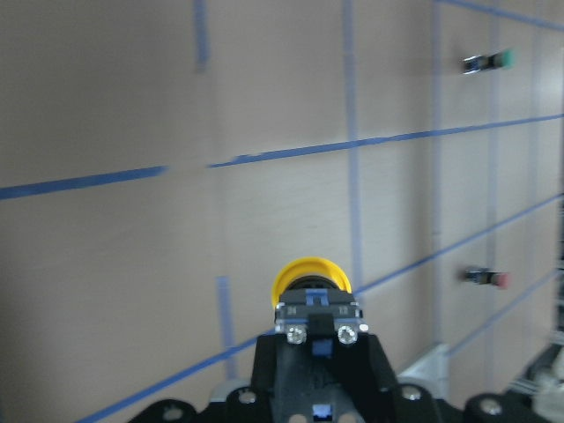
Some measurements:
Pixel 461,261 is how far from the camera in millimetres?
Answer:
892 mm.
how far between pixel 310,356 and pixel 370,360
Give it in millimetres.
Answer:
20 mm.
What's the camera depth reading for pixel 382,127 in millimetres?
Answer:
668 mm.
